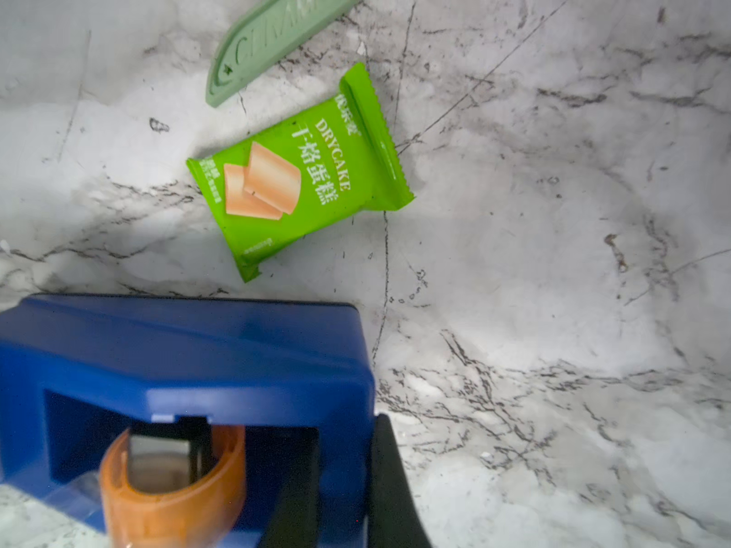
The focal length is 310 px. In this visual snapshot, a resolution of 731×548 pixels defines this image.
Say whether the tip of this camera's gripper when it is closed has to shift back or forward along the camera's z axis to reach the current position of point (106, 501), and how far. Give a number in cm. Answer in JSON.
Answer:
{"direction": "back", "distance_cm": 1.9}

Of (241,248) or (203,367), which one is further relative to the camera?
(241,248)

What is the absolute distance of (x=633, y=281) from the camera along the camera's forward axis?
152mm

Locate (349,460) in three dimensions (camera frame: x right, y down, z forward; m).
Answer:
(-0.005, 0.047, 0.085)

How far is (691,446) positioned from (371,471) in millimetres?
186

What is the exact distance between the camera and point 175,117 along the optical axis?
4.79 inches

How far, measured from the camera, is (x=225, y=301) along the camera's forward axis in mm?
133

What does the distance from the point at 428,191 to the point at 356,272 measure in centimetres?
4.6

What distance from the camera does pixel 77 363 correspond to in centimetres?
8.3

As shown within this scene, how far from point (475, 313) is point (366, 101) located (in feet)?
0.320

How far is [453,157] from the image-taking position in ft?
0.444

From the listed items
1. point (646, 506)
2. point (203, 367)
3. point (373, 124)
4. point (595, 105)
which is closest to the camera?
point (203, 367)

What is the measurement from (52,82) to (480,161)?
0.185 meters

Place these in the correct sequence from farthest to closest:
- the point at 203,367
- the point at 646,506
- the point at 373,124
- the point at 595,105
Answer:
the point at 646,506 > the point at 595,105 > the point at 373,124 > the point at 203,367

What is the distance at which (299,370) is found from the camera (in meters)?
0.085

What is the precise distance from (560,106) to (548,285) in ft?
0.236

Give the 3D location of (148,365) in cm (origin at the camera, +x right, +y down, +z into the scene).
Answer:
(-6.3, 2.5, 8.4)

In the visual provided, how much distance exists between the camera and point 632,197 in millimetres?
146

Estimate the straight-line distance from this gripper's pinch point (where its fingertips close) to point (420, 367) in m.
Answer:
0.063

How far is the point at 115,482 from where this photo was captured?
0.079 meters

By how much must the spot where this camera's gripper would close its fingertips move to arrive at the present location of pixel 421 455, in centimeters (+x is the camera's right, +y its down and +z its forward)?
(3.5, 3.4, 6.0)

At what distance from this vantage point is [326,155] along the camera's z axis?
0.114 meters

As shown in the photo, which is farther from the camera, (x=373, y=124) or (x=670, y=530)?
(x=670, y=530)

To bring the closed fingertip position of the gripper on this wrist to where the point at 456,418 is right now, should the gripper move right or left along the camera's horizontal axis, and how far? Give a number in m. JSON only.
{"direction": "right", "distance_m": 0.051}

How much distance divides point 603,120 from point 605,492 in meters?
0.166

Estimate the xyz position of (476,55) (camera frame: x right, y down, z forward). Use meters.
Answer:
(0.045, -0.085, 0.130)

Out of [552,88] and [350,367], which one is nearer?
[350,367]
